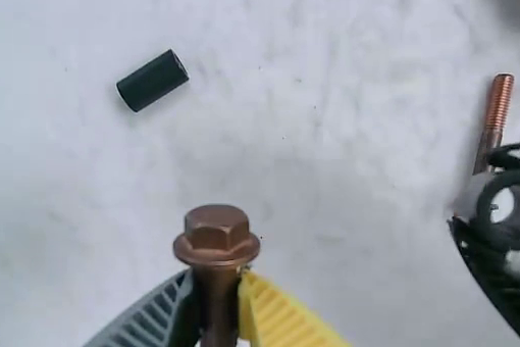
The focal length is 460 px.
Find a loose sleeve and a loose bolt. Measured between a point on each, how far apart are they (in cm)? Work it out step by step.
Loose sleeve: pixel (151, 80), depth ~ 25.3 cm
Loose bolt: pixel (494, 115), depth ~ 24.5 cm
Gap in the image plane ~ 18.4 cm
Depth gap = 25.3 - 24.5 = 0.8 cm
Distance = sqrt(gap in the image plane**2 + depth gap**2) = sqrt(18.4**2 + 0.8**2) = 18.4 cm
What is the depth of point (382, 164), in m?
0.258
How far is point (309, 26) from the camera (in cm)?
26.0
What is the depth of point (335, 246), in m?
0.262
